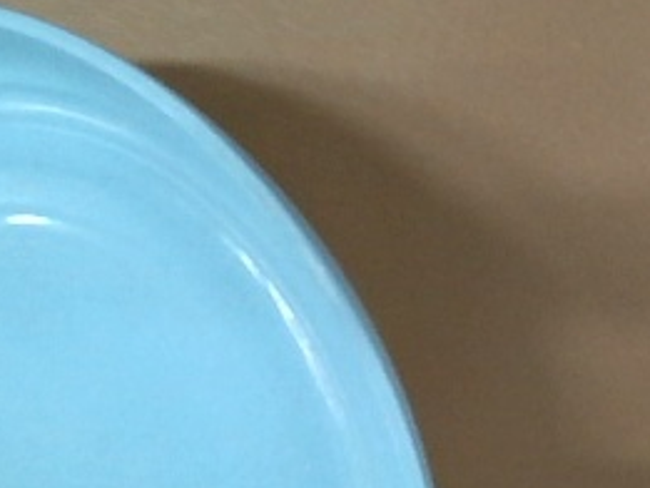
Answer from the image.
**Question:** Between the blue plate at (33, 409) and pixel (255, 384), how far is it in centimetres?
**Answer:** 4.7

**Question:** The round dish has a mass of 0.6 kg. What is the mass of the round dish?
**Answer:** The round dish has a mass of 0.6 kg.

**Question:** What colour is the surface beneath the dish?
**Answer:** Brown

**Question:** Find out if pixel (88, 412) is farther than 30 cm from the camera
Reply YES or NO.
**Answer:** NO.

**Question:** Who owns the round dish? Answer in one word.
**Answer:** Unknown

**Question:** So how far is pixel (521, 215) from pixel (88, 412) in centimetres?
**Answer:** 10.0

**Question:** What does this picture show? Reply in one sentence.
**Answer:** Part of a shiny, light blue round dish rests on a plain brown surface and casts a shadow to its right.

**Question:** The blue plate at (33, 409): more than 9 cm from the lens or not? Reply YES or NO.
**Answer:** YES.

